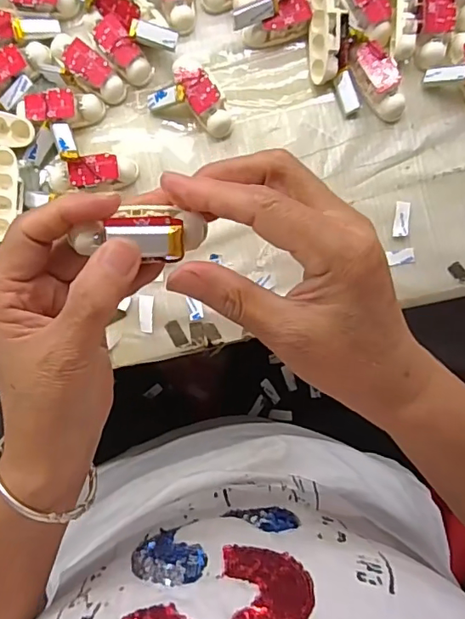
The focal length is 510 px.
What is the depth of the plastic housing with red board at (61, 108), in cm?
36.9
